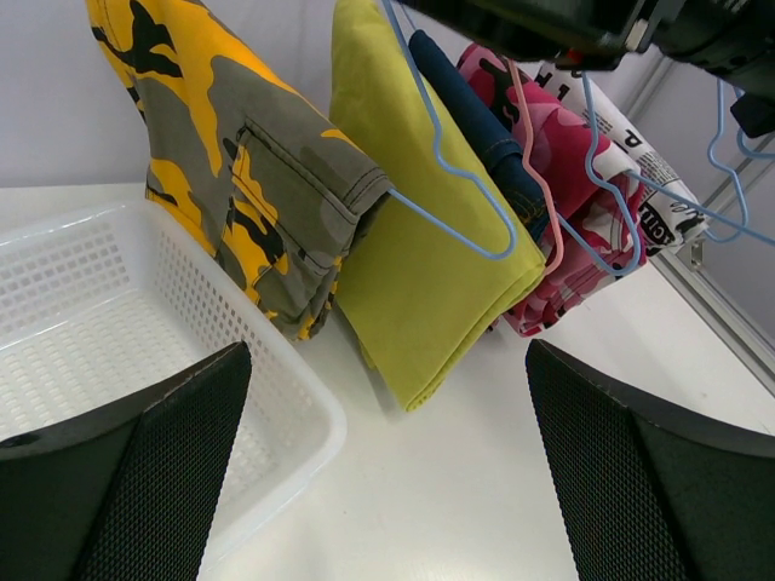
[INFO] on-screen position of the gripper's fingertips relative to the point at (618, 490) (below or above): Above
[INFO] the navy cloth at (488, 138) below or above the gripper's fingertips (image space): Above
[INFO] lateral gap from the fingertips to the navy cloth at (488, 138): Right 8.1 cm
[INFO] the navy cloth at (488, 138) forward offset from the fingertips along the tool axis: 25.7 cm
